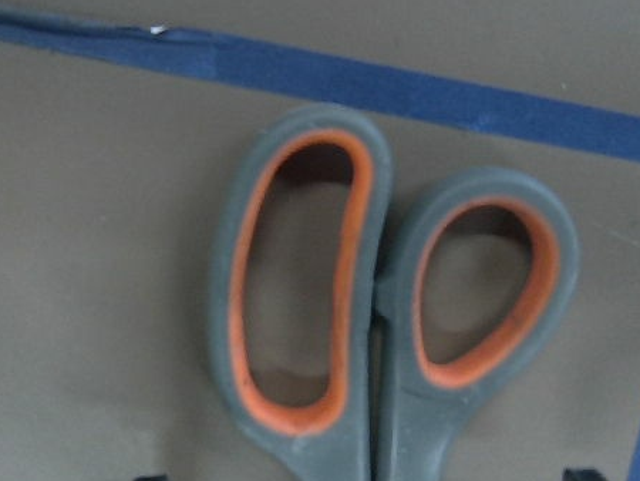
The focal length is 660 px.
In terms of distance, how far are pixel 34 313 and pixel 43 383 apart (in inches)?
0.60

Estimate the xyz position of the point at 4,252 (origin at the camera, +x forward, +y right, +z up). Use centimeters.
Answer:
(13.3, -6.4, -0.2)

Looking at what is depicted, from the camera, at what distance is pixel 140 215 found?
0.136 m

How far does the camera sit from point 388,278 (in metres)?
0.141

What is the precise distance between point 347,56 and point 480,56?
29mm

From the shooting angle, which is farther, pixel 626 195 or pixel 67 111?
pixel 626 195

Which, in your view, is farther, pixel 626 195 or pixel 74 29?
pixel 626 195

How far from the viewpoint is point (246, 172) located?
136 millimetres

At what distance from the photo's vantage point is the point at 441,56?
14.1 cm

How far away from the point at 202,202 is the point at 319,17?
0.045 meters

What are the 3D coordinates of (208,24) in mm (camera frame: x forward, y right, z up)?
(133, -22, 43)

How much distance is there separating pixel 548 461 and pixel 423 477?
0.034 metres

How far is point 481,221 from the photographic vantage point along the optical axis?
0.147 meters

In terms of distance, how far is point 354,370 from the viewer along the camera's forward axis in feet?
0.469

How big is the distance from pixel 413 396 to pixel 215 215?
58 mm

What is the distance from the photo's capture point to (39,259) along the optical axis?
134 mm

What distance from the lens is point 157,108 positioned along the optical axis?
0.134 meters

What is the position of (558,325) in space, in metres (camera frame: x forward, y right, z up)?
(0.154, 0.055, -0.020)

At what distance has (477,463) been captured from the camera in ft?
0.513

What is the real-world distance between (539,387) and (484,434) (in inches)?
0.67
